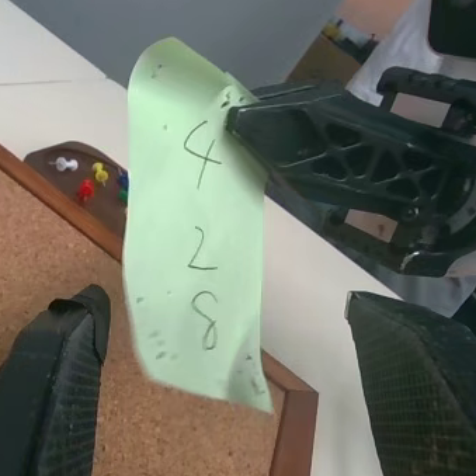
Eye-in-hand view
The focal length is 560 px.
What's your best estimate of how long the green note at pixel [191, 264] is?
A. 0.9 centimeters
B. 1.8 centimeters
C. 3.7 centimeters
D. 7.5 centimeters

D.

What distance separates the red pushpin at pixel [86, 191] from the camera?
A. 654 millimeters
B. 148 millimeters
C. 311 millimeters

C.

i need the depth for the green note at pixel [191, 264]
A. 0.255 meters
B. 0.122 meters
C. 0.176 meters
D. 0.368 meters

B.

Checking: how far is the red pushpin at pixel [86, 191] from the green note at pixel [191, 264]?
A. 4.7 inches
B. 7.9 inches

B.

